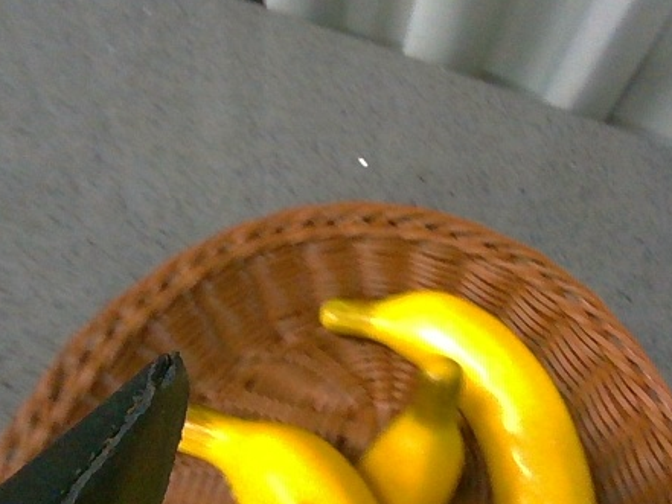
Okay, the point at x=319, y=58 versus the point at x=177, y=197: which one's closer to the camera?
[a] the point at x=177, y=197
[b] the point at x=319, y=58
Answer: a
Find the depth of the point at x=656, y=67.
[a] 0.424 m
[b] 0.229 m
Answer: a
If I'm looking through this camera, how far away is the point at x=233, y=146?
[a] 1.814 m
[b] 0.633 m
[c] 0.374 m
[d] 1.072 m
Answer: c
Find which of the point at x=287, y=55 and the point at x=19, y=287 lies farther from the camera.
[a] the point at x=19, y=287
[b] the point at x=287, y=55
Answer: b
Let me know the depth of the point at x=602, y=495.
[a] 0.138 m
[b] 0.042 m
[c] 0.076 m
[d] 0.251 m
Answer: d
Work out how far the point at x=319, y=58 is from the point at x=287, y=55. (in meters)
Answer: 0.023 m
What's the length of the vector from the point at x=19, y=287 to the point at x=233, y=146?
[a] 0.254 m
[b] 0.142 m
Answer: b
